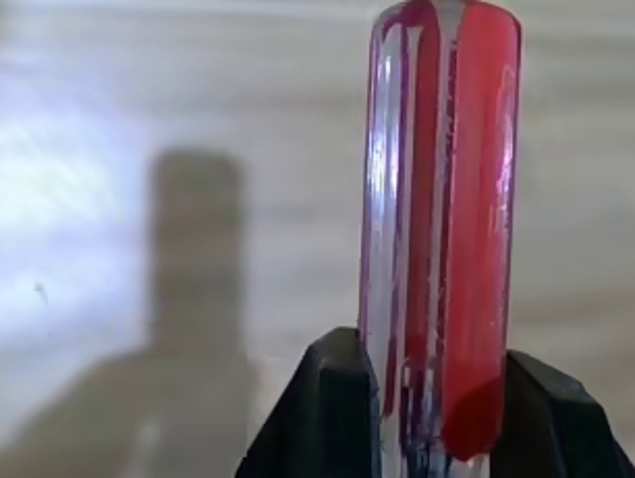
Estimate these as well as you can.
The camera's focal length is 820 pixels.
Compare point <536, 17> with point <98, 61>: which one is closer to the camera?
point <98, 61>
distance from camera to point <1, 181>?
7 in
camera to point <241, 221> distance pls
8 in
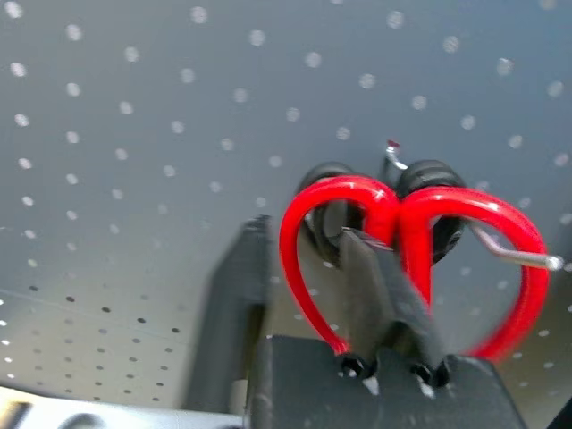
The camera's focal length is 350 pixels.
Compare point <110, 271> with point <391, 147>: which one is closer to the camera?
point <391, 147>
distance from camera to point <519, 63>?
5 in
camera to point <371, 256> distance pls
4 in
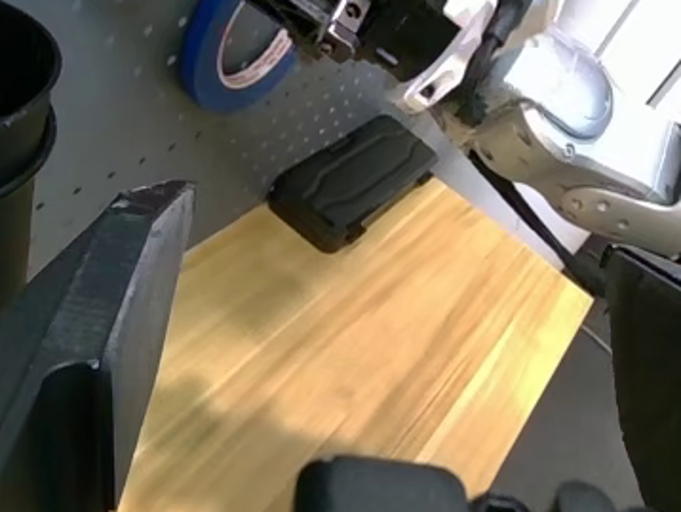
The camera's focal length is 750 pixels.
Compare point <556, 330> with point <653, 103>: which one is closer to the camera?
point <556, 330>
distance from camera to point <269, 383>?
21 in
camera to point <347, 130> distance pls
28 in
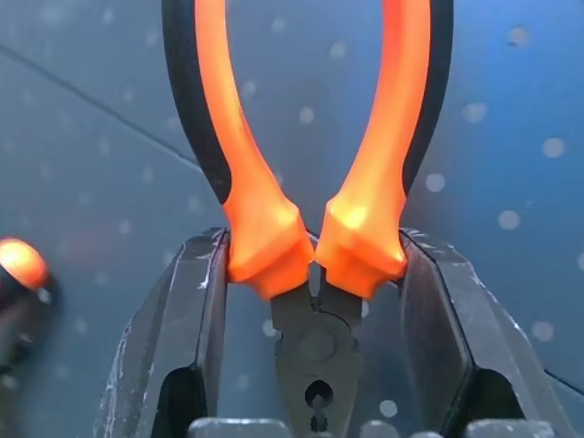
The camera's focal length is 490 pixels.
Compare point <459, 267> with point <286, 108>: which one is closer to the camera?
point <459, 267>
distance from camera to point <425, 389>?
4 in
camera to point <354, 138> distance pls
7 in
